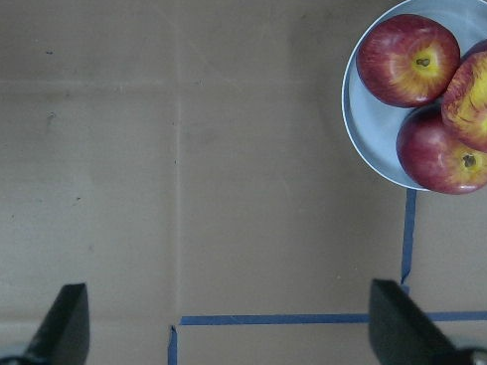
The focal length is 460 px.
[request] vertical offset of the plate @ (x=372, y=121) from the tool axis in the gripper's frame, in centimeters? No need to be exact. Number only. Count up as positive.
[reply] 3
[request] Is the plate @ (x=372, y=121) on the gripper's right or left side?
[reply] right
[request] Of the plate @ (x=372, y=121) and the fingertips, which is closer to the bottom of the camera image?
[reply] the fingertips
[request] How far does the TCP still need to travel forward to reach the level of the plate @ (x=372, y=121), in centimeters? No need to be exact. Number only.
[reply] 29
